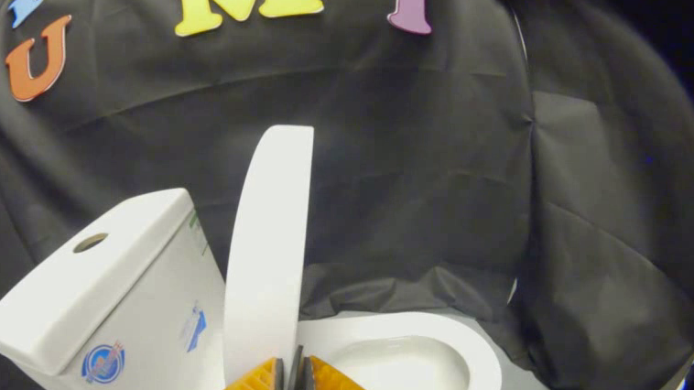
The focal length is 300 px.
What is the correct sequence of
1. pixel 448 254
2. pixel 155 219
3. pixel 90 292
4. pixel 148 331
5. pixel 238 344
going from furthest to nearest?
pixel 448 254
pixel 155 219
pixel 148 331
pixel 90 292
pixel 238 344

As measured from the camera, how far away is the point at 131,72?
596mm

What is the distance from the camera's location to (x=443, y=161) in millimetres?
937

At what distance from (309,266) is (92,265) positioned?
0.923m

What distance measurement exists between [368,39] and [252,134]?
0.467 m

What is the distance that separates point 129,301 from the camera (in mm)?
219

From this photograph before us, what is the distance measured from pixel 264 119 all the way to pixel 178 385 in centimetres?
74.8

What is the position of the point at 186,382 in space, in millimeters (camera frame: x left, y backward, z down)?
(195, -254, 264)

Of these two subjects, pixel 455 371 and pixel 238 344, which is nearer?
pixel 238 344

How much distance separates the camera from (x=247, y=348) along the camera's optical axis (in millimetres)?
116

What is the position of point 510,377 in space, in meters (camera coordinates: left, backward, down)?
(-0.605, -0.692, 0.648)

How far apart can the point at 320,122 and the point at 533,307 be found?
3.594ft

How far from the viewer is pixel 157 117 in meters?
0.688

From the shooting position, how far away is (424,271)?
1109mm

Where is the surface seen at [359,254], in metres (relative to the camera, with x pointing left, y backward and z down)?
(-0.049, -1.079, 0.253)

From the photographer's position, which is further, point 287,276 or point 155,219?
point 155,219

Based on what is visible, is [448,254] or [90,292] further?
[448,254]

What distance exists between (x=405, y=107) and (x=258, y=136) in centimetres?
44.4

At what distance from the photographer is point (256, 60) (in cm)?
69.8

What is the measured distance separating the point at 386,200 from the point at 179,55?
2.708 feet

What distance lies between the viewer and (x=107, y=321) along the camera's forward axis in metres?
0.177

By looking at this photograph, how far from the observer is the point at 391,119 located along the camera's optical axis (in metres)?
0.869

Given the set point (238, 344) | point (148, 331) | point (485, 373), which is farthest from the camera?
point (485, 373)
